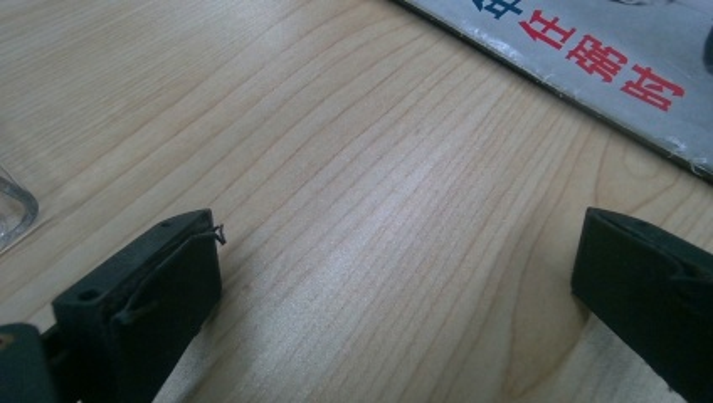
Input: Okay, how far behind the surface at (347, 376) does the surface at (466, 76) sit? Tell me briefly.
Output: The surface at (466, 76) sits 41 mm further back.
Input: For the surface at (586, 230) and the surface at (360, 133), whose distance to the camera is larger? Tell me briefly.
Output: The surface at (360, 133) is farther.
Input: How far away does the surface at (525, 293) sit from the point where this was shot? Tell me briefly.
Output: The depth is 97 mm.
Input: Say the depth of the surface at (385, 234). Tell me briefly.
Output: Close to 104 mm.
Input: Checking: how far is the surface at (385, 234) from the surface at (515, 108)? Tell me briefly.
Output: Close to 65 mm.
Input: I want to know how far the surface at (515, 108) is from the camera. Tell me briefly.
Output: The camera is 124 mm from the surface at (515, 108).
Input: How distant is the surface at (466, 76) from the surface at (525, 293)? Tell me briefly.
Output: Estimated: 77 mm.
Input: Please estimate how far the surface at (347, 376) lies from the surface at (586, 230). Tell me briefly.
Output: Just about 65 mm.
